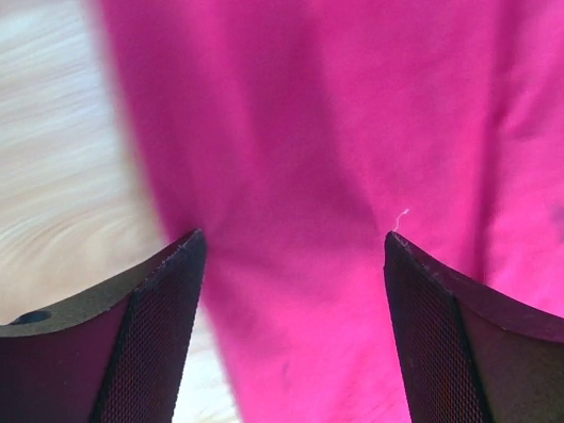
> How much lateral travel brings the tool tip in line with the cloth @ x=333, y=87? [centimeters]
right by 1.3 cm
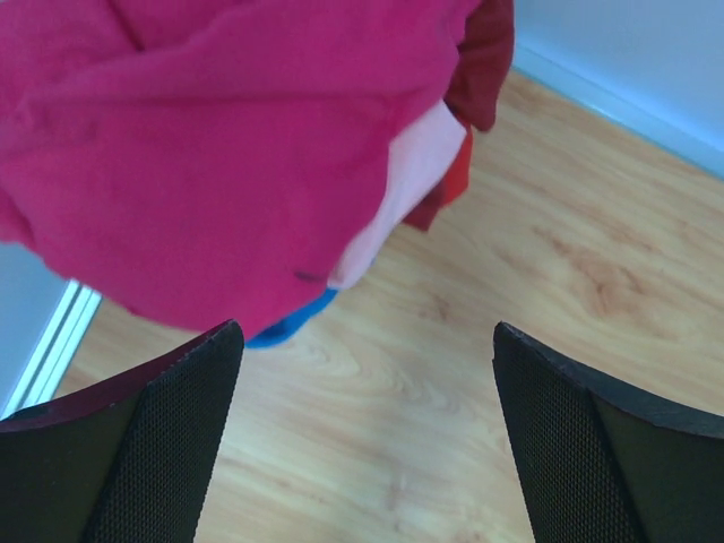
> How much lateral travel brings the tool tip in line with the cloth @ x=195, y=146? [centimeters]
left by 9.0 cm
